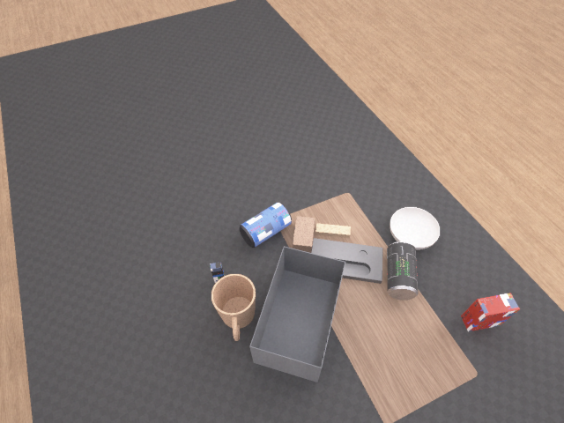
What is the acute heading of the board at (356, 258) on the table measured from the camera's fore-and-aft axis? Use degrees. 80 deg
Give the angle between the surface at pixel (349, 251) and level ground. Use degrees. 0 deg
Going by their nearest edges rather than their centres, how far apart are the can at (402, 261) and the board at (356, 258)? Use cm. 1 cm
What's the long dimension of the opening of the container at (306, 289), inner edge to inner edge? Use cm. 23 cm
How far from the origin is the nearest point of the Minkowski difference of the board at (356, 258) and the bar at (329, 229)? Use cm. 2 cm
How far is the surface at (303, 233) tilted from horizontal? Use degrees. 0 deg
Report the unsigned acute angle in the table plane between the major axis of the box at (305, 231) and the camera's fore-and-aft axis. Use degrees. 8 deg
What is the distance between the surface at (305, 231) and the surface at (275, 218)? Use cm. 8 cm
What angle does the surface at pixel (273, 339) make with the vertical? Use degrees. 90 deg
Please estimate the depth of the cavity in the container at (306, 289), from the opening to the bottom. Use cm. 11 cm
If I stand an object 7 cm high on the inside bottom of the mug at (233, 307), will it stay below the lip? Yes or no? yes
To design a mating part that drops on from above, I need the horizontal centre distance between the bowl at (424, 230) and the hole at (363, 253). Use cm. 15 cm
